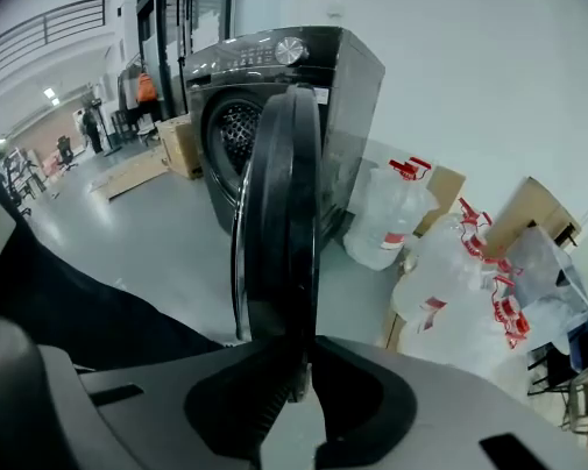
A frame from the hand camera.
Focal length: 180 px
Tell me the distance from the viewpoint to the surface at [170, 114]. Give it in cm. -> 238.2
quick q: the surface at [460, 227] farther from cam than the surface at [184, 207]? -> no
Distance of the surface at [460, 227] relative to the surface at [383, 197] (cm)? -> 32.2
Camera-to-surface at [181, 200] range (cm)? -> 120.8
What is the direct line distance between the surface at [184, 207] and the surface at [199, 200] (cm)? -> 11.8
What distance separates the surface at [383, 197] from the camera (cm)? -> 65.3
Compute the depth of the surface at [368, 187] in camera coordinates. Give it in cm. -> 72.3
